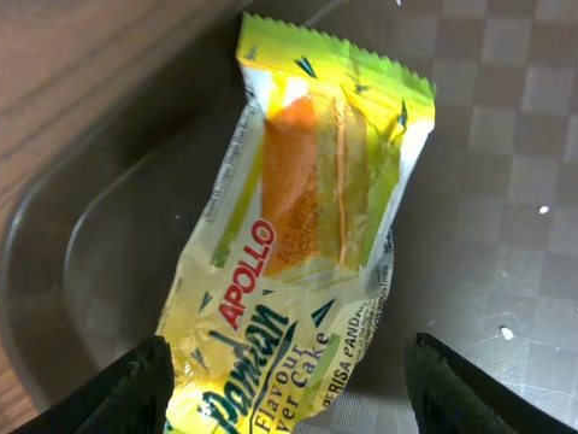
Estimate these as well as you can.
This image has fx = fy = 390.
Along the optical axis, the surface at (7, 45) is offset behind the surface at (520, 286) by 4cm.
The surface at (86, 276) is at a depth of 14cm.
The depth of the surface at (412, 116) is 10cm.
